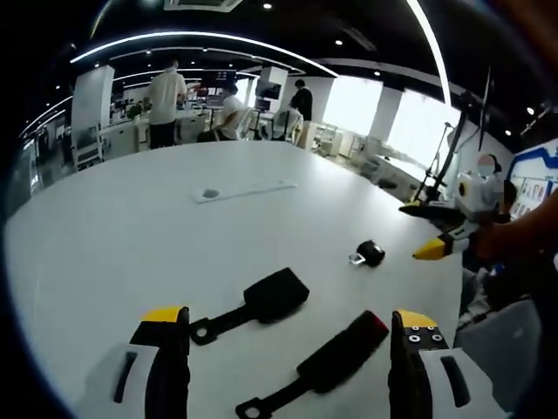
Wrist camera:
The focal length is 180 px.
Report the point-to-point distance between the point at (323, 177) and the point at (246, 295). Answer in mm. About 560 mm
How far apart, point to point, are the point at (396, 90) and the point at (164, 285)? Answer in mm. About 4836 mm
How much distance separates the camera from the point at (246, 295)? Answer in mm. About 210 mm
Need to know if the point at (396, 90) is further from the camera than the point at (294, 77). No
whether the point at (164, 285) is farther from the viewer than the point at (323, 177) No
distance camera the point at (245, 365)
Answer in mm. About 154 mm
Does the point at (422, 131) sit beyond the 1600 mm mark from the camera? Yes
